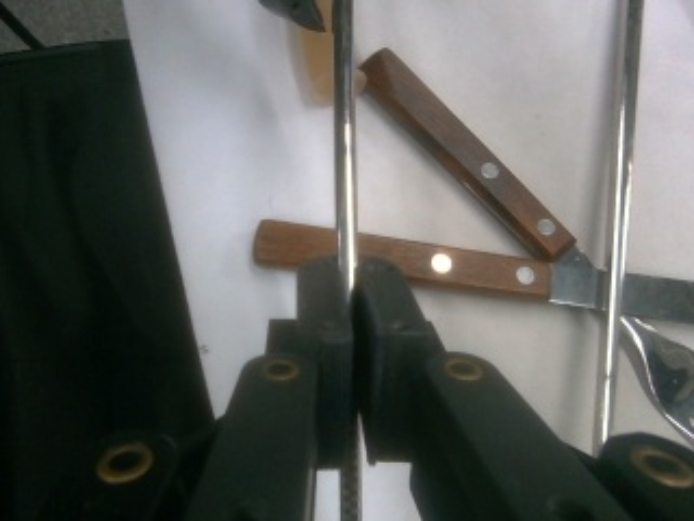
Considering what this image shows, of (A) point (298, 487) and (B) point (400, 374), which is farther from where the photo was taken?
(B) point (400, 374)

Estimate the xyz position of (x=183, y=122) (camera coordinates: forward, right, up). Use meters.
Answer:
(0.173, -0.062, 0.052)

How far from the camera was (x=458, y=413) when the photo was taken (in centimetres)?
6.2

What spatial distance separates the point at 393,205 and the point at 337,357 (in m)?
0.104

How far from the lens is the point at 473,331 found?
164 millimetres

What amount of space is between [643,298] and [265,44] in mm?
163

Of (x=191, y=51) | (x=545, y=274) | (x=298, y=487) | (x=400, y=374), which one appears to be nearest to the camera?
(x=298, y=487)

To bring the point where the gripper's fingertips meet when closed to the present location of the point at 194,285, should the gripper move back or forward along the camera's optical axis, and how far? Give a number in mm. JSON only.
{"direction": "forward", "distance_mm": 46}

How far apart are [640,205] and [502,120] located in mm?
58

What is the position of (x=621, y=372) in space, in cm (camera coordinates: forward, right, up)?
(16.6, 9.1, -3.7)

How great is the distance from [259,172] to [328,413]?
0.372 ft

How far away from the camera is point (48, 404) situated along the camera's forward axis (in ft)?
0.635

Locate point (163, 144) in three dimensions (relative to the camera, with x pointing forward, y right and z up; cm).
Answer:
(17.0, -6.8, 4.3)

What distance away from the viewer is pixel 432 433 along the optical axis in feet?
0.221

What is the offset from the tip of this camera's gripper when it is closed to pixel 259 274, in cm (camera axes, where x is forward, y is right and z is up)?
(4.9, -2.9, 0.2)

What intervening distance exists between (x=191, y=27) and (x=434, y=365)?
0.172 meters

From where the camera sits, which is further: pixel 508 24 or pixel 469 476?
pixel 508 24

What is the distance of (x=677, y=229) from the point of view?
0.591 feet

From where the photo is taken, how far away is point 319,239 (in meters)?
0.156

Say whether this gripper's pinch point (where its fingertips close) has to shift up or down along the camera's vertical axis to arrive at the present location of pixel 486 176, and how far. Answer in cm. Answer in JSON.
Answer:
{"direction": "up", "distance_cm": 3.5}

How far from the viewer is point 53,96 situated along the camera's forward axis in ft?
0.891

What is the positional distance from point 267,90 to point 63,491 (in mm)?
160

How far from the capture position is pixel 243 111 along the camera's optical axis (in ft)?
0.578

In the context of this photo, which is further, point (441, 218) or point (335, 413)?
point (441, 218)

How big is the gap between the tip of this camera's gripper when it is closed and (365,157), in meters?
0.078

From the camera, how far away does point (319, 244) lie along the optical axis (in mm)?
156

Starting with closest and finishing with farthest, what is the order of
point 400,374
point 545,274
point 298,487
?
point 298,487 < point 400,374 < point 545,274
